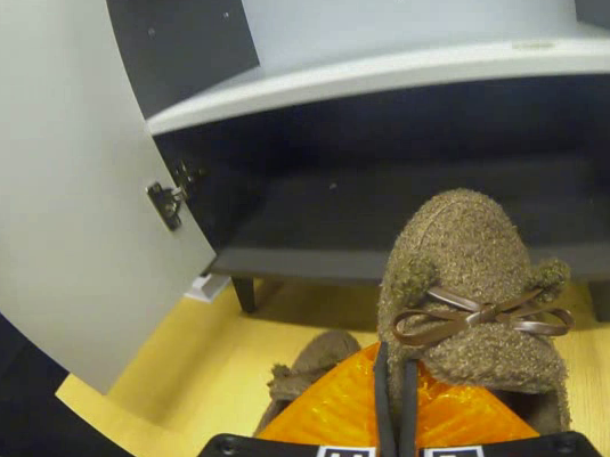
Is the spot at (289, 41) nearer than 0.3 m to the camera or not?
no
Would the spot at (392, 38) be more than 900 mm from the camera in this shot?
no
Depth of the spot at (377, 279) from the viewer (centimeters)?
roughly 33.7 cm
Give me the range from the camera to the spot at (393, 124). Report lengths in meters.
roughly 0.531 m
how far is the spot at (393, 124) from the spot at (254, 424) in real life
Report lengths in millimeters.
roughly 511 mm
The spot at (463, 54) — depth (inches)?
roughly 8.8 in
